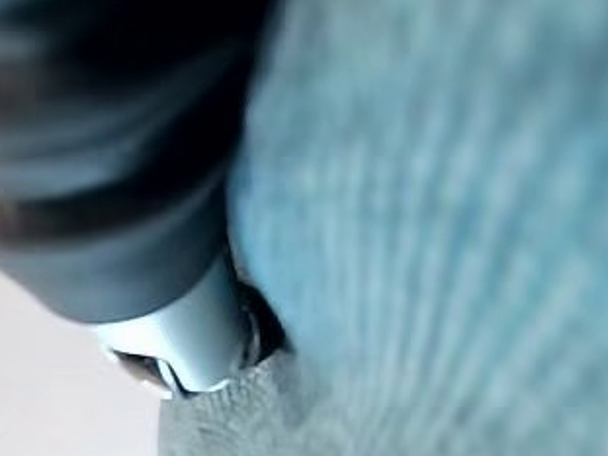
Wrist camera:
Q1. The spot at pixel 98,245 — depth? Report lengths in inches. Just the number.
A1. 3.3

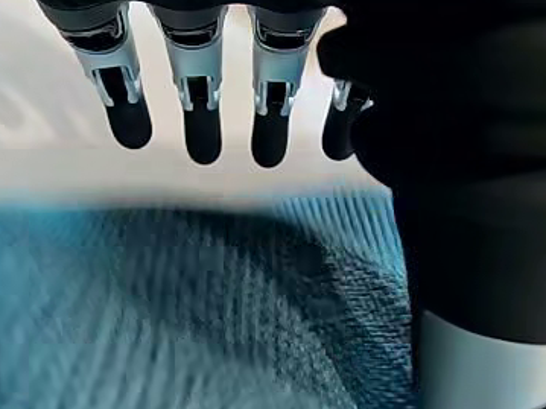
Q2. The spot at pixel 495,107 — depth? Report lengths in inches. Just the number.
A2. 2.0

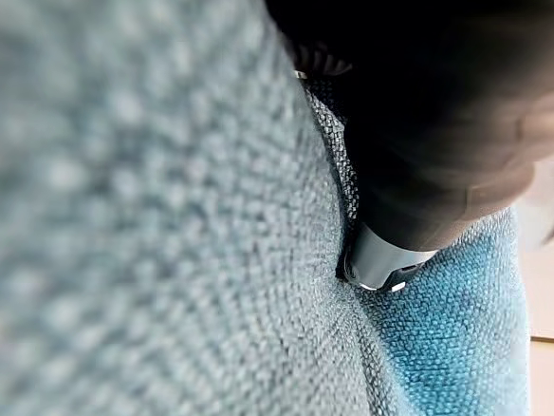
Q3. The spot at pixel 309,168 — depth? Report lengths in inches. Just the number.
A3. 2.5

